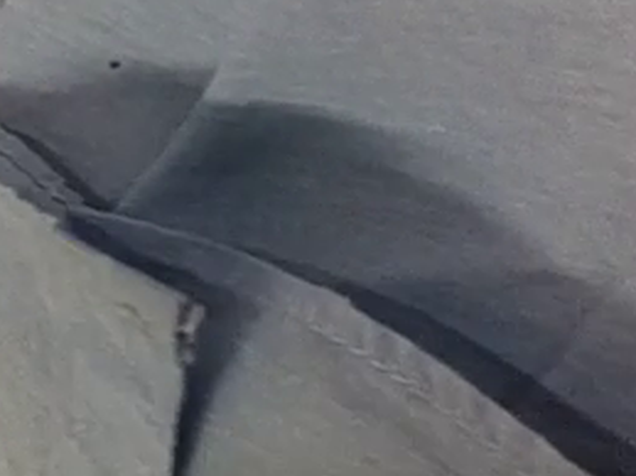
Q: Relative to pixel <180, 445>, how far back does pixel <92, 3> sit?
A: It's 3.1 cm deeper.
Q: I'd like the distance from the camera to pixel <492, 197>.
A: The camera is 10.1 cm from pixel <492, 197>.
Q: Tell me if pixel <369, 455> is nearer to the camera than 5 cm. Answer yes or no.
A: No.
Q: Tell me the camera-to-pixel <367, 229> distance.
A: It's 11.2 cm away.
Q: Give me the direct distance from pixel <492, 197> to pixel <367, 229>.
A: About 1.9 cm apart.
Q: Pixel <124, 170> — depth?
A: Roughly 15.1 cm from the viewpoint.
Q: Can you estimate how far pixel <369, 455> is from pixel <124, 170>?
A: About 7.4 cm.
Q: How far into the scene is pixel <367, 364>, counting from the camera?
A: Roughly 10.6 cm.
